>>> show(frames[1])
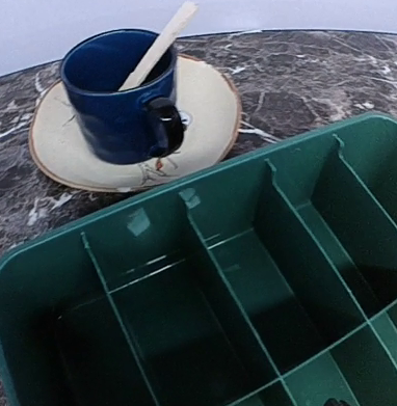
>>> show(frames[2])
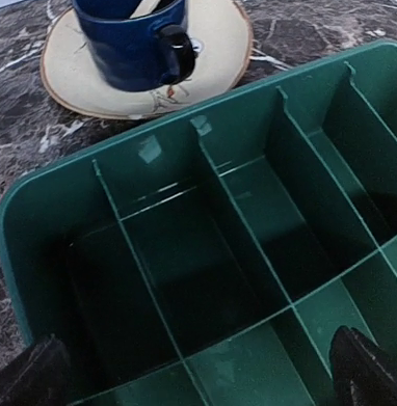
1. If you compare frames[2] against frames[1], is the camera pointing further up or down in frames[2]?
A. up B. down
B
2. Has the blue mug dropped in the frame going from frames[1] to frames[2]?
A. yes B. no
B
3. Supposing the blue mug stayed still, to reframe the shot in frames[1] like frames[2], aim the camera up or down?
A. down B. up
A
